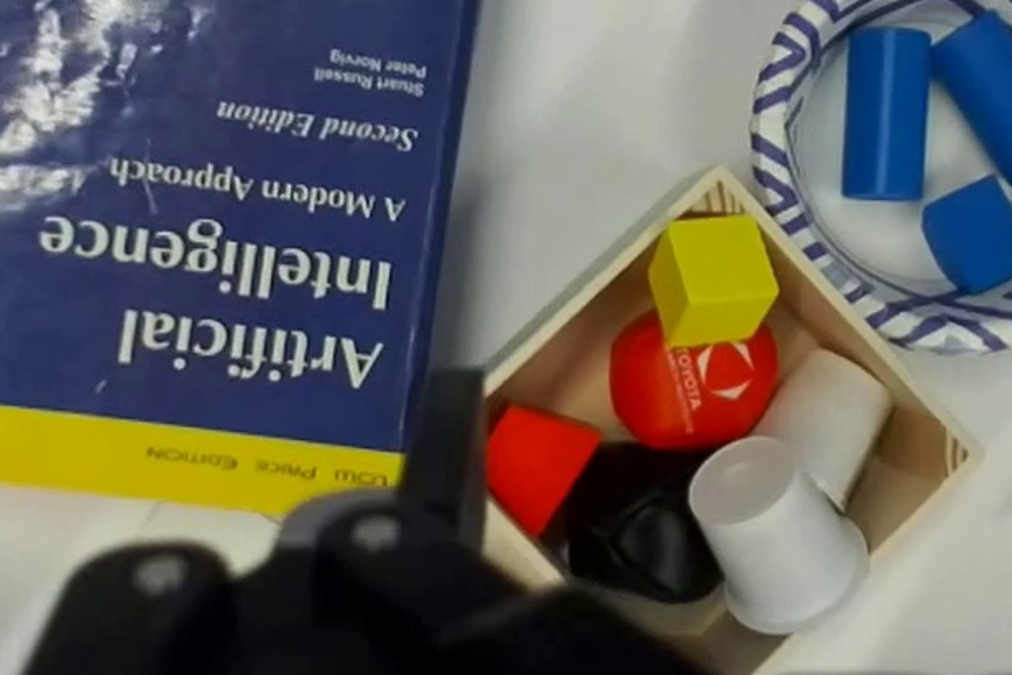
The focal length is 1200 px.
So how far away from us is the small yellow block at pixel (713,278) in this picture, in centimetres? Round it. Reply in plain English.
The small yellow block at pixel (713,278) is at a depth of 38 cm.
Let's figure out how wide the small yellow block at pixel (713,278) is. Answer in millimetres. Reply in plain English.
From the image, the width of the small yellow block at pixel (713,278) is estimated at 40 mm.
